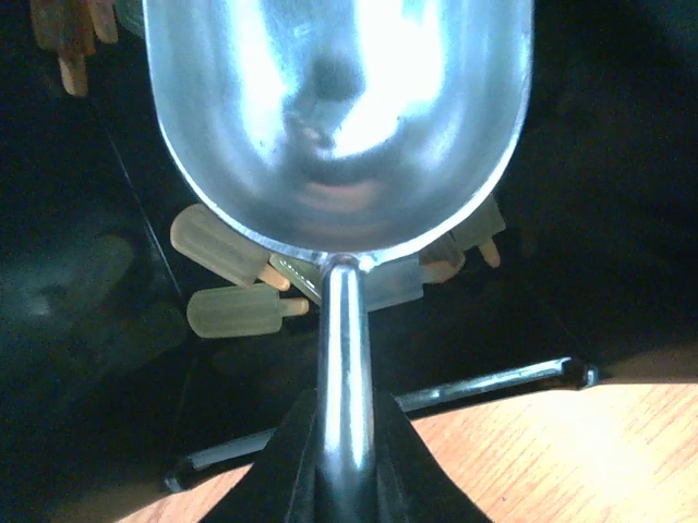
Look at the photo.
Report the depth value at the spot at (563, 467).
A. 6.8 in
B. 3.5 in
A
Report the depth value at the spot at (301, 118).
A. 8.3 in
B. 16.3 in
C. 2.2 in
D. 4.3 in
D
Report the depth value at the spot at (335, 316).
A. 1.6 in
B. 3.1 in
B
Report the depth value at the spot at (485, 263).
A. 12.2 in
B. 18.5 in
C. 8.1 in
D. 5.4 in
D
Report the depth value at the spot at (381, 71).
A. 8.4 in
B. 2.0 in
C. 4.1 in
C
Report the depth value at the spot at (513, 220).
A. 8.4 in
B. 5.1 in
B
